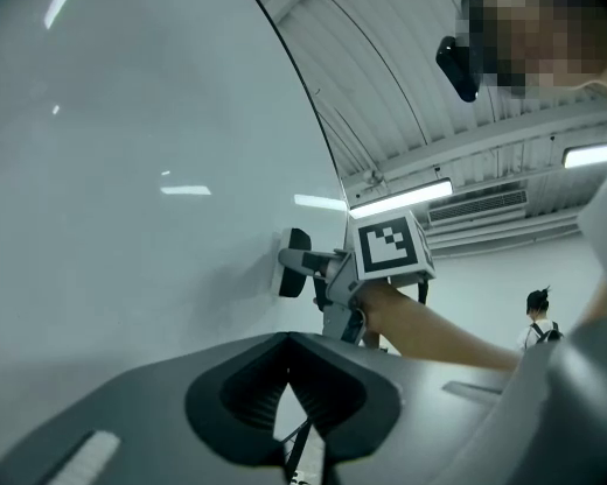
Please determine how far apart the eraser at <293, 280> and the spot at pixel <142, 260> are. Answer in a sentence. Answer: The spot at pixel <142, 260> lies at a distance from the eraser at <293, 280> of about 199 mm.
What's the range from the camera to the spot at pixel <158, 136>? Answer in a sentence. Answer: The depth of the spot at pixel <158, 136> is 104 mm.
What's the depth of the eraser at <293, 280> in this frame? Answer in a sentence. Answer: Measured from the camera, the eraser at <293, 280> is 265 mm away.
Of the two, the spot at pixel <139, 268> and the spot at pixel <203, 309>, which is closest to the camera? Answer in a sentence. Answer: Of the two, the spot at pixel <139, 268> and the spot at pixel <203, 309>, the one nearest the camera is the spot at pixel <139, 268>.
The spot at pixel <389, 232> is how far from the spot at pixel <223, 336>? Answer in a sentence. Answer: Going straight from the spot at pixel <223, 336> to the spot at pixel <389, 232> covers 213 mm.
